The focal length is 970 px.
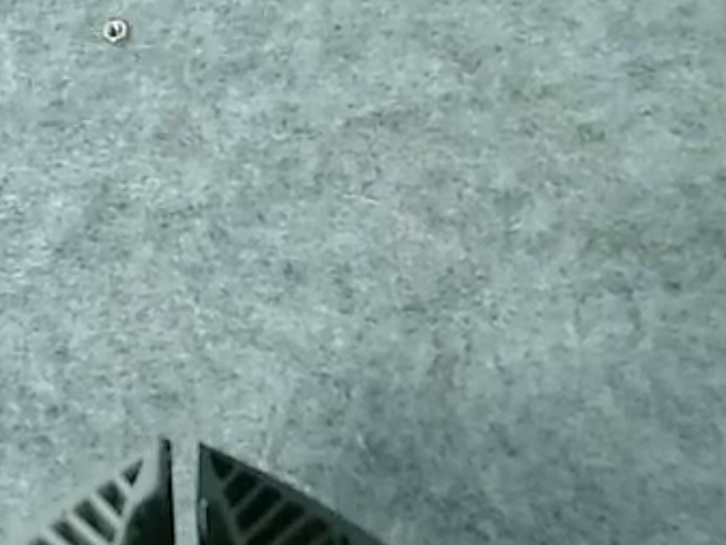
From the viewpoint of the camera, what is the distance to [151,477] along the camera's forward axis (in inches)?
4.56

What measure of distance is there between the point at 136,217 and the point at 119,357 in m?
0.030

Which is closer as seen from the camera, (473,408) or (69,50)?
(473,408)

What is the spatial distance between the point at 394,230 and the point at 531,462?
5.1 cm

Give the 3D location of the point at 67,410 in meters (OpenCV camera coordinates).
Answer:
(-0.056, 0.026, 0.180)

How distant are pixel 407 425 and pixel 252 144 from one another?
6.6 centimetres

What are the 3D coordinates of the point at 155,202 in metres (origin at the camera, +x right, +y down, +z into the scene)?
(-0.042, -0.014, 0.196)

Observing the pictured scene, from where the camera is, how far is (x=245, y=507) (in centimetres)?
11.2

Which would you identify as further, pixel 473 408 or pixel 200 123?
pixel 200 123

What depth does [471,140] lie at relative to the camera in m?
0.200

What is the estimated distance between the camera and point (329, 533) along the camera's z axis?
0.345 ft

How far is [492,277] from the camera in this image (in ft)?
0.621

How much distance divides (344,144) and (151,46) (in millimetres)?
49

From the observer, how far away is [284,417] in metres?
0.180

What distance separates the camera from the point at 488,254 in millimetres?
191

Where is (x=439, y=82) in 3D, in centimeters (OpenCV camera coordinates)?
(1.6, -3.9, 20.5)

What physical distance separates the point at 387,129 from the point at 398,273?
0.032 meters

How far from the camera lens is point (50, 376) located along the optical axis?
0.183 m

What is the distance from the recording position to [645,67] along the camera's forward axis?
20.6 centimetres
